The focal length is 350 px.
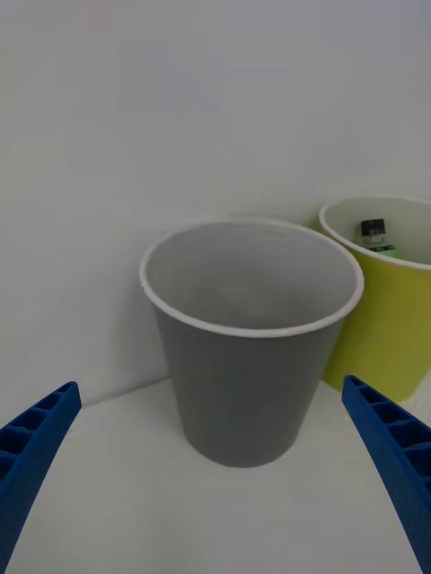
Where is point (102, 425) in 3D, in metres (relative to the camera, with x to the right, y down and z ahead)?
(-0.144, 0.177, 0.454)

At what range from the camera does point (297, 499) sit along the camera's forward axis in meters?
0.379

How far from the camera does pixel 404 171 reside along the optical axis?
51.5 centimetres

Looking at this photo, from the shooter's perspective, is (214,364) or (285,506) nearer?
(214,364)

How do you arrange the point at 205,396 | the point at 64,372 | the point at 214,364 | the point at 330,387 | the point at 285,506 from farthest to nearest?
the point at 330,387 → the point at 64,372 → the point at 285,506 → the point at 205,396 → the point at 214,364

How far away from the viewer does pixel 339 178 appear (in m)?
0.478

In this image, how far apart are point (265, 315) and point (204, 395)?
0.166 meters

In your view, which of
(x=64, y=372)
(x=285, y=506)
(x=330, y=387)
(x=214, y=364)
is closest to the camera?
(x=214, y=364)

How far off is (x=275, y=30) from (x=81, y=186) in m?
0.246

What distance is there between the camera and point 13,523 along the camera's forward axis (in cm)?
9.0

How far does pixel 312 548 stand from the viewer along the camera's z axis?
340 millimetres

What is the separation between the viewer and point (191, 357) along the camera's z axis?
0.982ft

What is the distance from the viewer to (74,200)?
340 mm

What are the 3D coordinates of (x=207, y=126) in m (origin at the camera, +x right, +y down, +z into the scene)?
(-0.007, -0.169, 0.365)

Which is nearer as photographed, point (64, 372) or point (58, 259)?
point (58, 259)

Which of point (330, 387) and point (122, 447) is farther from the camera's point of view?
point (330, 387)

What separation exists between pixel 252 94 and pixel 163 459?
0.423 metres

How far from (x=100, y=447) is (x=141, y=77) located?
40.8cm

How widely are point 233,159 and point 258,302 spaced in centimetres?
17.8

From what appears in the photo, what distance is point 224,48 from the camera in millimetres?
336

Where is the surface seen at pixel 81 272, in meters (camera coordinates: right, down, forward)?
(-0.140, -0.018, 0.372)

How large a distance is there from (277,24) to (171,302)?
30.3 cm

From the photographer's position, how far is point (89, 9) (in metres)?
0.279
